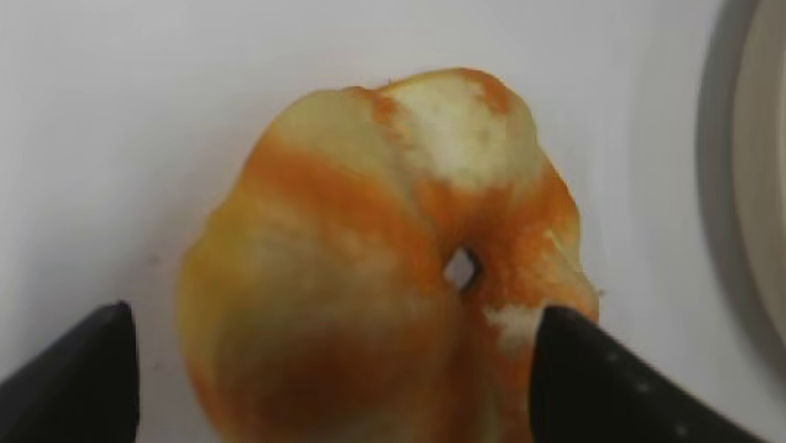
Q: Aligning with the beige plate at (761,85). Lateral correction? Vertical correction in cm? Use signs: + is right and up.
A: (10.0, 3.2)
Q: Is the gripper going to be short of the beige plate even after moving 4.7 cm in the direction it points?
A: Yes
